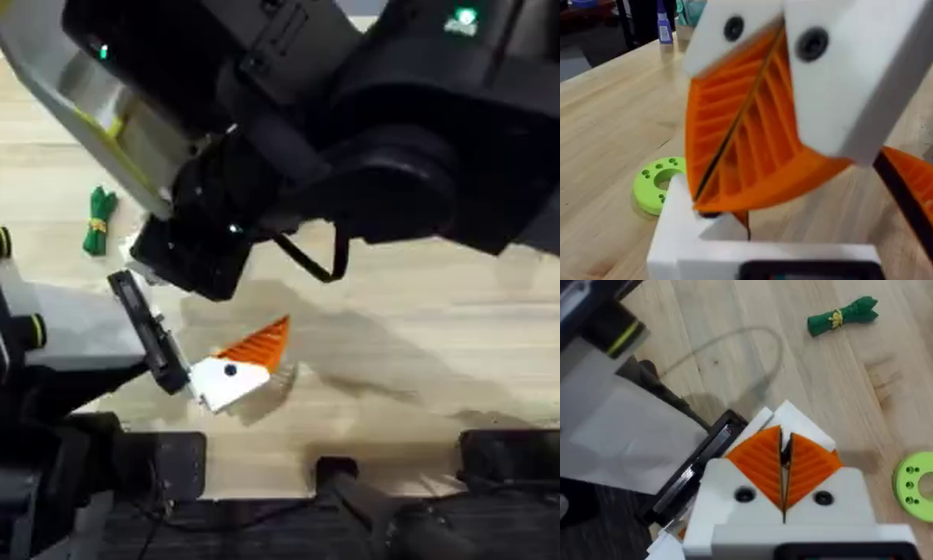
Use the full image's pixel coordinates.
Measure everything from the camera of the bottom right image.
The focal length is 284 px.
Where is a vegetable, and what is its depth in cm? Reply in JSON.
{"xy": [843, 315], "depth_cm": 39.5}
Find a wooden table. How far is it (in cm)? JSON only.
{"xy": [757, 327], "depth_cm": 42.1}
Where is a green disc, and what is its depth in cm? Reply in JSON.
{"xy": [930, 486], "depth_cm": 38.0}
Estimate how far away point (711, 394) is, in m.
0.413
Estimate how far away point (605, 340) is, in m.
0.108
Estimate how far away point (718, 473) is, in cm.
14.1
